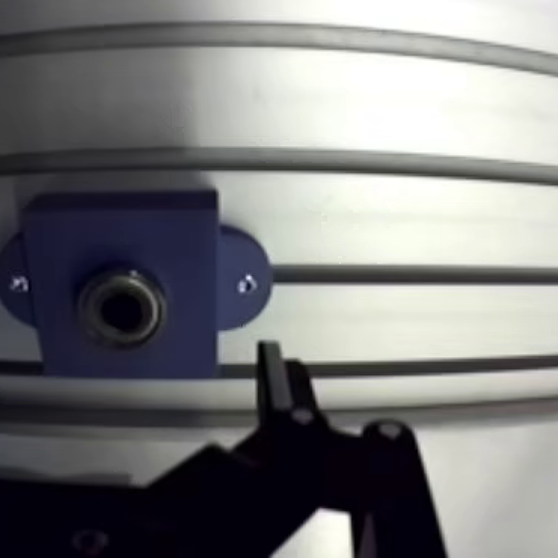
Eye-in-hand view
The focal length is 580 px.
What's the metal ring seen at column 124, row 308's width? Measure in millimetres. I'd estimate 34 millimetres.
